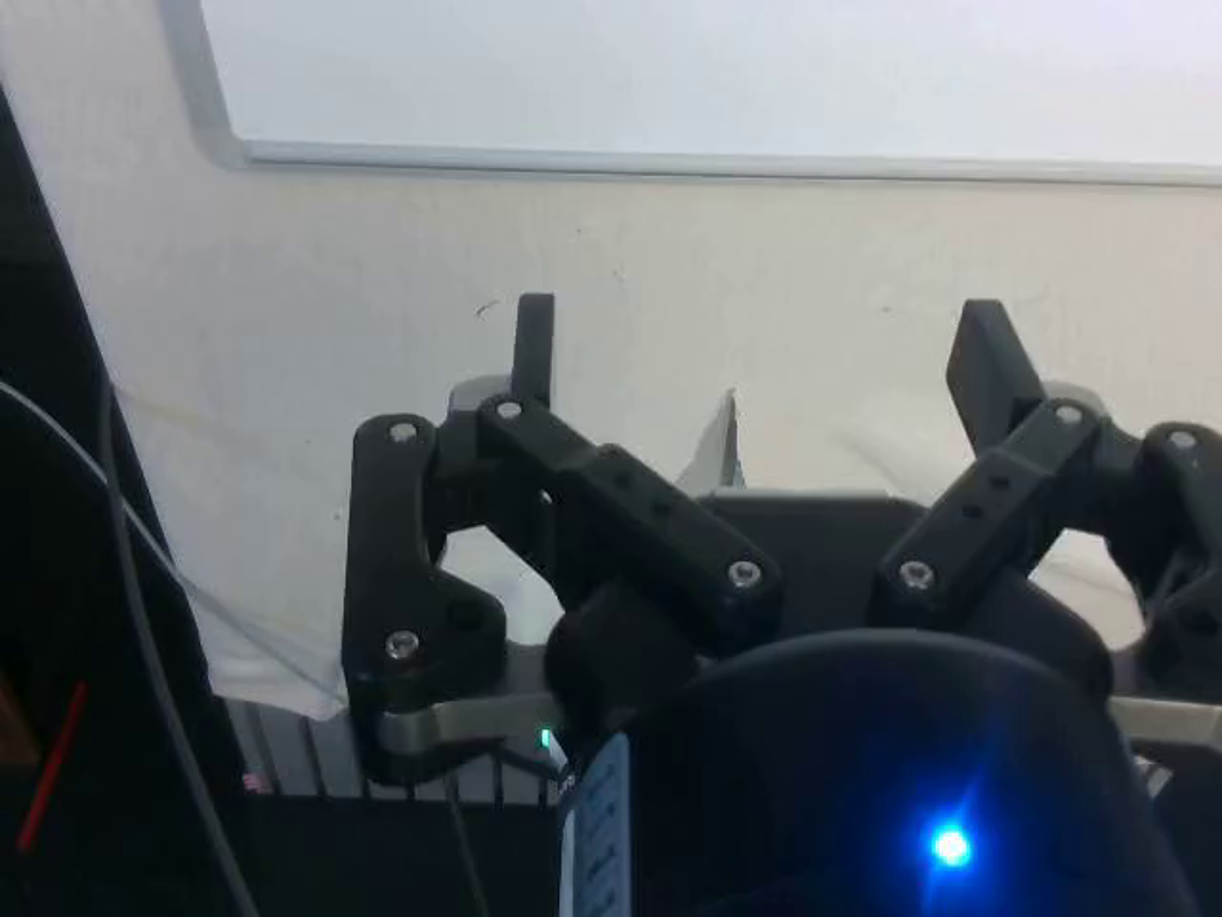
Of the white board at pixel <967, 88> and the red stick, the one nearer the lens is the white board.
